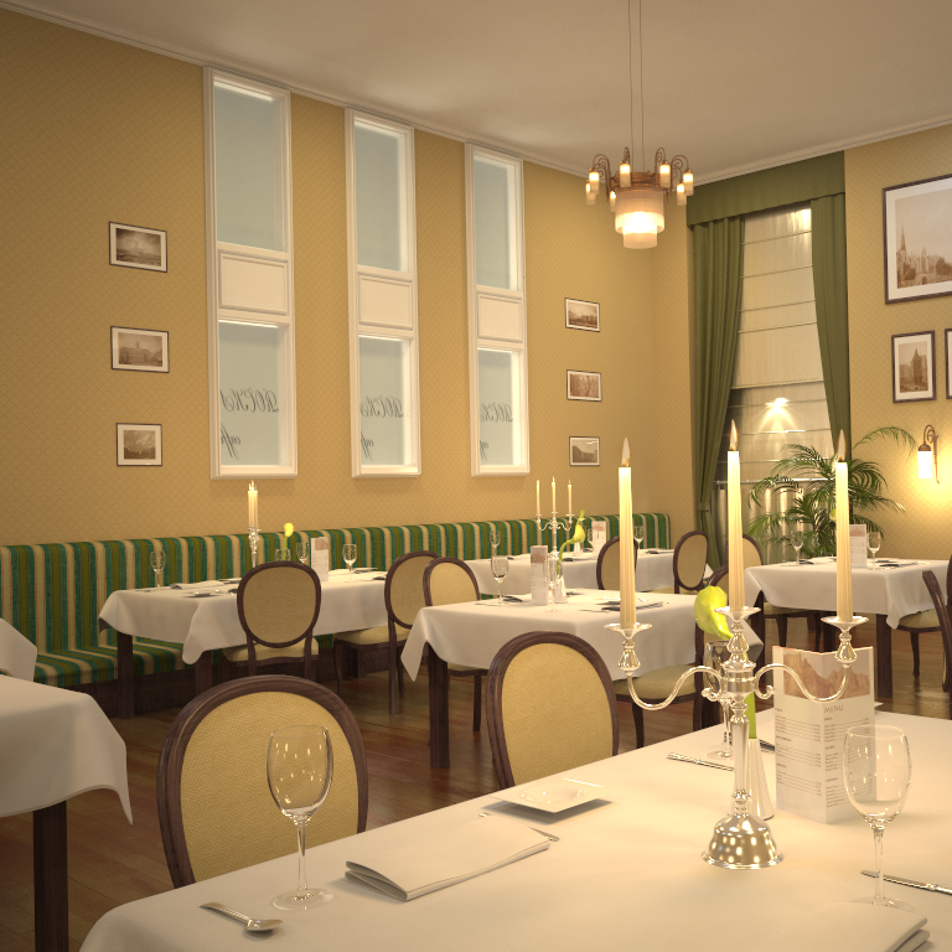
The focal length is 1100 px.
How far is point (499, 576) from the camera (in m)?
5.28
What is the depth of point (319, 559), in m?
6.92
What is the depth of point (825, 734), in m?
1.77
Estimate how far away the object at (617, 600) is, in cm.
519.1
